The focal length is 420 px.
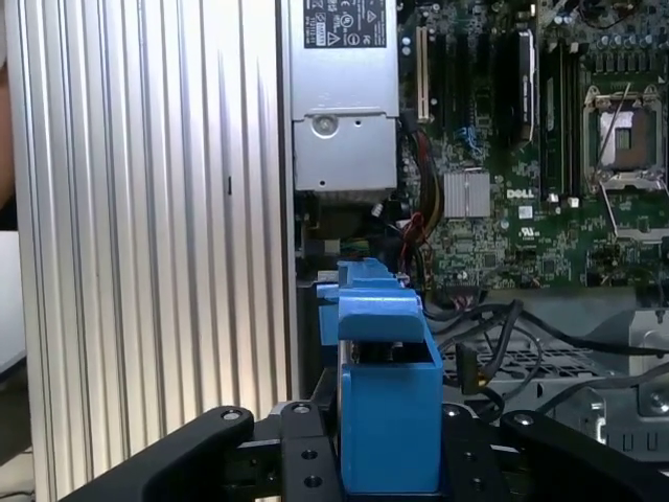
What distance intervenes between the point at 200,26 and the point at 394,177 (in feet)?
0.966

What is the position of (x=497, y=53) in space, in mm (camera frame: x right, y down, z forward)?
(153, -190, 384)

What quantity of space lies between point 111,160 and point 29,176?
83mm

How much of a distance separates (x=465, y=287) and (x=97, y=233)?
14.39 inches

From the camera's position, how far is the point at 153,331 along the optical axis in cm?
41.2

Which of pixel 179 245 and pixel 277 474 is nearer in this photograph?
pixel 277 474

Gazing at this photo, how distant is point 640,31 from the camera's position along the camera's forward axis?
15.31 inches

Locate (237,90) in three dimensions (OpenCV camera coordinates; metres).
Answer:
(-0.096, -0.166, 0.413)

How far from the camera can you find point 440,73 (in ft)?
1.273

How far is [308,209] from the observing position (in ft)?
0.934

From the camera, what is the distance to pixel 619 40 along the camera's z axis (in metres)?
0.387

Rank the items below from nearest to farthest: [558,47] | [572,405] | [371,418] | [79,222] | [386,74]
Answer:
[371,418]
[386,74]
[572,405]
[558,47]
[79,222]

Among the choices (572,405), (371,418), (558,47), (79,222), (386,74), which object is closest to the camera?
(371,418)

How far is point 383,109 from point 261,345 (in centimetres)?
26.7

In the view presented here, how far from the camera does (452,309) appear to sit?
0.400 meters

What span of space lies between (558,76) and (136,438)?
53.9 cm

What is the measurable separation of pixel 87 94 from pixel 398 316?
44.4 centimetres

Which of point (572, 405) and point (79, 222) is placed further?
point (79, 222)

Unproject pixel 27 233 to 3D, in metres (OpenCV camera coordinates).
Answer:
(-0.306, -0.023, 0.410)

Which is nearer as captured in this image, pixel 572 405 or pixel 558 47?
pixel 572 405

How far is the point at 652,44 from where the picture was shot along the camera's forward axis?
390 millimetres

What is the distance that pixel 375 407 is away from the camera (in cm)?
9.7

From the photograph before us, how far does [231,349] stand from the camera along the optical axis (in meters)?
0.418
